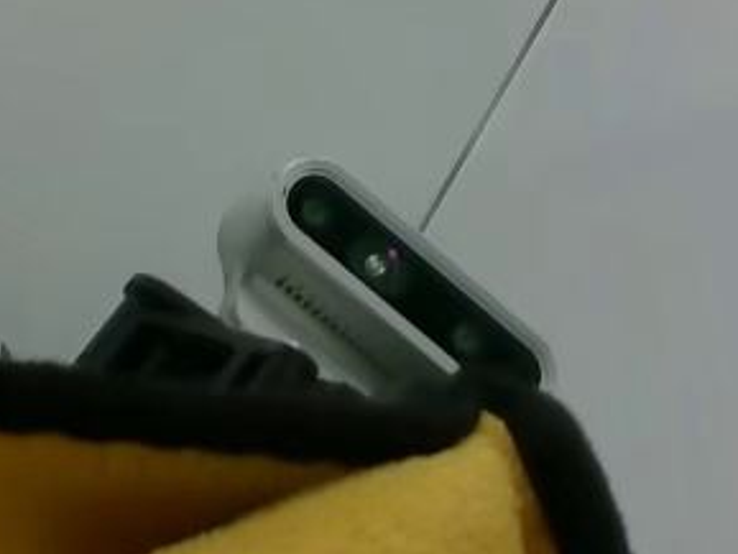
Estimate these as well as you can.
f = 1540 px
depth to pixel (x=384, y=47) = 75.0 centimetres.
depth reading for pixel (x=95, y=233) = 70.3 centimetres.
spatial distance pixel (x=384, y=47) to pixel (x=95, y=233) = 16.6 centimetres.
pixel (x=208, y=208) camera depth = 72.0 centimetres.
